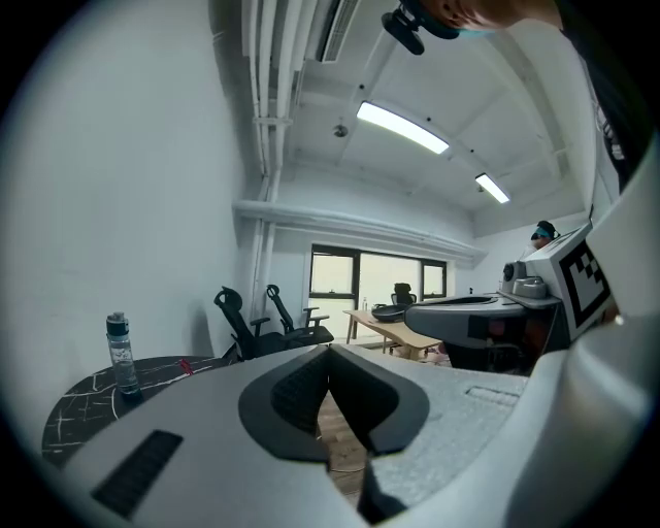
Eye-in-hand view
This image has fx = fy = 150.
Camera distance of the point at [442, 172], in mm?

2392 millimeters.

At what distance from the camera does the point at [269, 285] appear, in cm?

184.7 centimeters.

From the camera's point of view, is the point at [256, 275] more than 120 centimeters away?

Yes.

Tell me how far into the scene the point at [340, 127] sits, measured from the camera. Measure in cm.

150.9 centimeters.

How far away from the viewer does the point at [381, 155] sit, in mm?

2307 millimeters.

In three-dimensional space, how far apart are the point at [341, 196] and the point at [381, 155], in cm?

103.9 centimeters.

